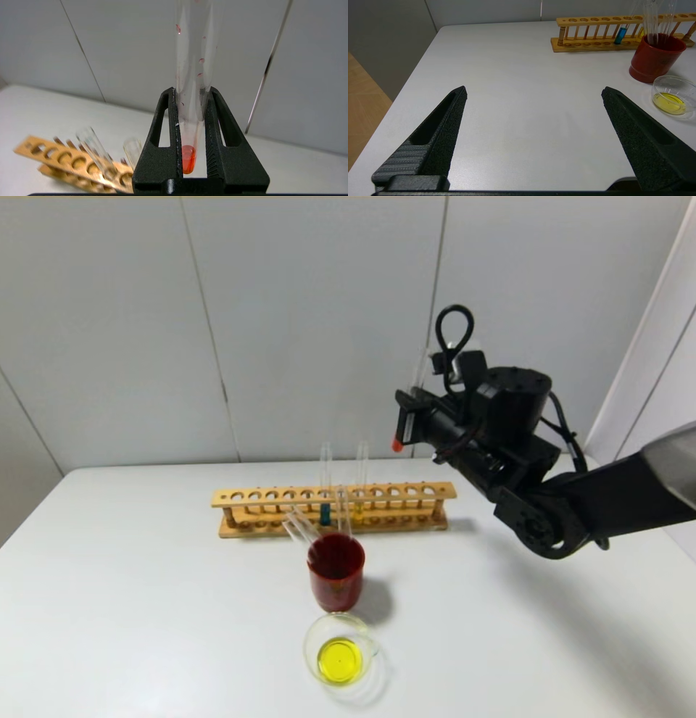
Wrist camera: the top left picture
What is the depth value of point <218, 44>? -> Its depth is about 11.5 in.
I'd like to know which is nearer the camera: point <149, 123> or point <274, 106>. -> I'd say point <274, 106>.
Guess how far point <76, 24> is from the lens. -> Roughly 14.3 in.
Estimate, in the real 3D scene, the distance from point <76, 24> to point <16, 48>. -> About 10.2 in apart.
Camera-to-point <16, 48> range? -> It's 18.9 in away.
Quick sanity check: point <43, 68> more than 30 in out from the camera? True or false? -> False.
